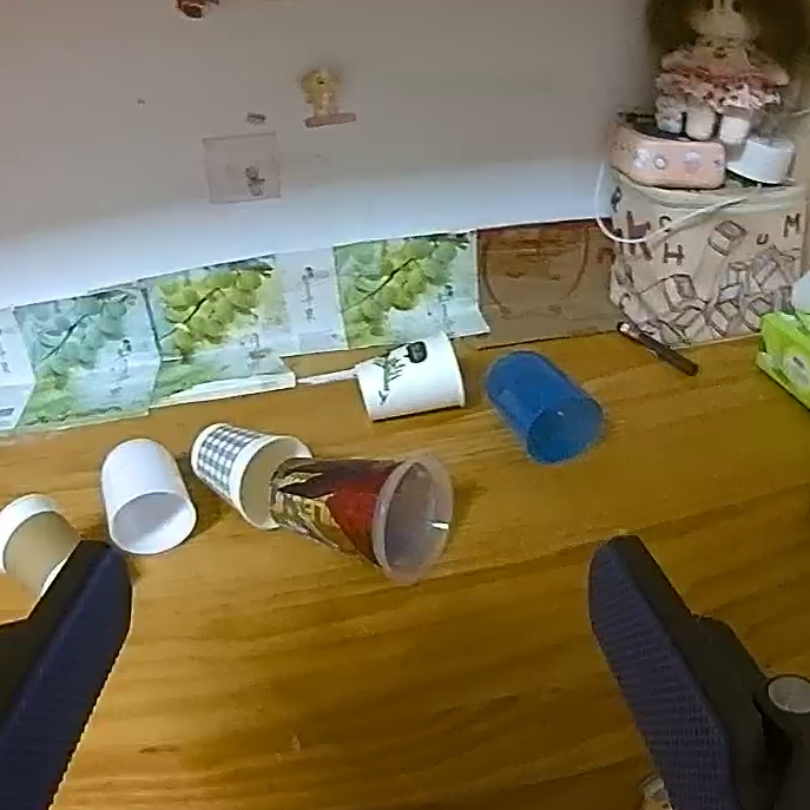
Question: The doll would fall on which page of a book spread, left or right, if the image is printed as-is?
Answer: right

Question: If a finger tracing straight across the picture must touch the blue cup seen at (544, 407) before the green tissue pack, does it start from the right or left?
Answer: left

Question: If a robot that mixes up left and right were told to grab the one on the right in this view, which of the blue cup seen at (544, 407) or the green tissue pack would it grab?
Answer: the blue cup

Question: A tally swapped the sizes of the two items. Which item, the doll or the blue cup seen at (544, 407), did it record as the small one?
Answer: the doll

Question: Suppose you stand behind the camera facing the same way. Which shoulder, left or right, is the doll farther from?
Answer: left

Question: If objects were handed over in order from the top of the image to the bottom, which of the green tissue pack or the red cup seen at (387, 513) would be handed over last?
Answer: the red cup

